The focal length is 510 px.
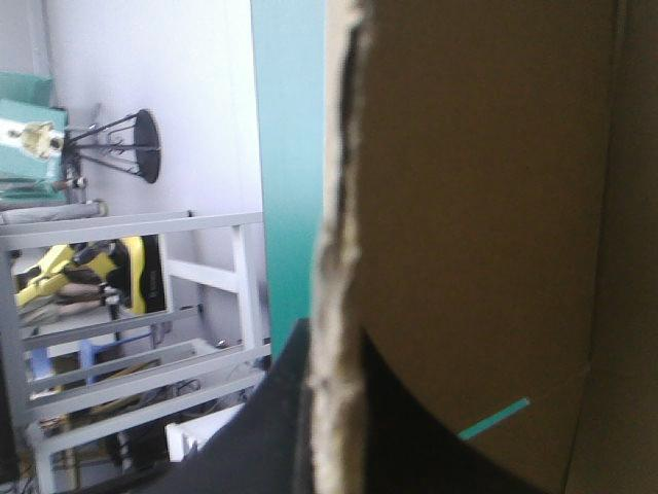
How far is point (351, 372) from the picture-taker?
90mm

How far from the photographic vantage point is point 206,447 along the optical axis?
6.9 centimetres

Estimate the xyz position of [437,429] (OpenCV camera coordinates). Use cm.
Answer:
(1.6, 3.0, 7.3)

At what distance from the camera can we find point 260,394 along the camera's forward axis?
0.084 meters

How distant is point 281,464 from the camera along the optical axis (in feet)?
0.209

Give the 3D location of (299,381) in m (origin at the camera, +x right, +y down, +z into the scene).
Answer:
(-0.004, 0.027, 0.087)

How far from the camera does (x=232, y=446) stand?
0.226ft

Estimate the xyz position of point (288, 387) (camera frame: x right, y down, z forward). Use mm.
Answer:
(-6, 28, 86)

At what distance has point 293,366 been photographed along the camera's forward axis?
0.092 meters

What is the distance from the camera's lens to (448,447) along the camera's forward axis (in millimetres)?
68

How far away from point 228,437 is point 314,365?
0.080 feet

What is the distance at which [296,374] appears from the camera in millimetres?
90

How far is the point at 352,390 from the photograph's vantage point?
0.084 metres
